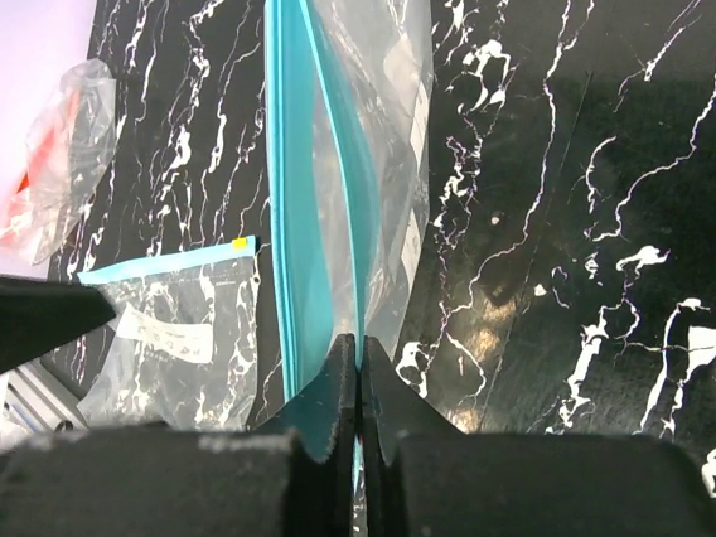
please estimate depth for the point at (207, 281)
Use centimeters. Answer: 44.2 cm.
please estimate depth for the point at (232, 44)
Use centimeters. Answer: 44.5 cm.
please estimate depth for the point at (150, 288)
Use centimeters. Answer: 49.3 cm.
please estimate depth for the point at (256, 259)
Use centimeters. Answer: 40.8 cm.
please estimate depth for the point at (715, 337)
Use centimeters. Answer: 22.4 cm.
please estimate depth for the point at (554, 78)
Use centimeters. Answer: 27.7 cm.
